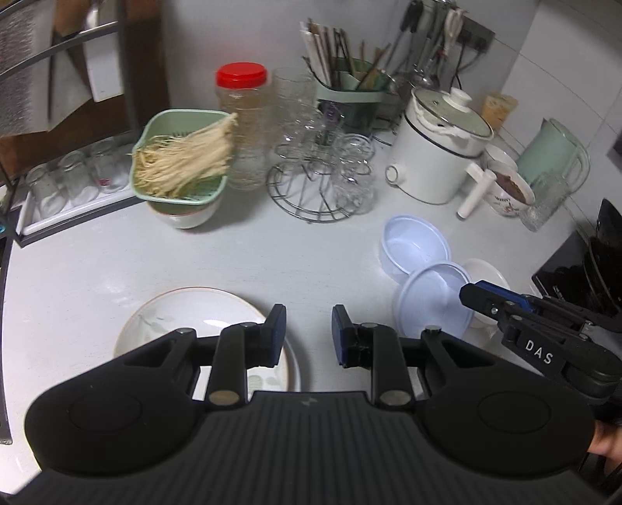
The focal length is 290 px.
measured distance the spot at pixel (354, 228) to the green kettle at (551, 152) ... 24.0 inches.
Distance (the dish rack at (81, 215), the white counter at (271, 264)) ... 13.1 inches.
depth to the white counter at (271, 264) ... 15.7 inches.
est. distance the spot at pixel (98, 63) to the white bowl at (491, 274) ... 25.2 inches.
range the red-lidded jar at (243, 116) to the white electric pot at (435, 155) ... 12.5 inches.
camera range to the white bowl at (491, 274) ... 16.0 inches.
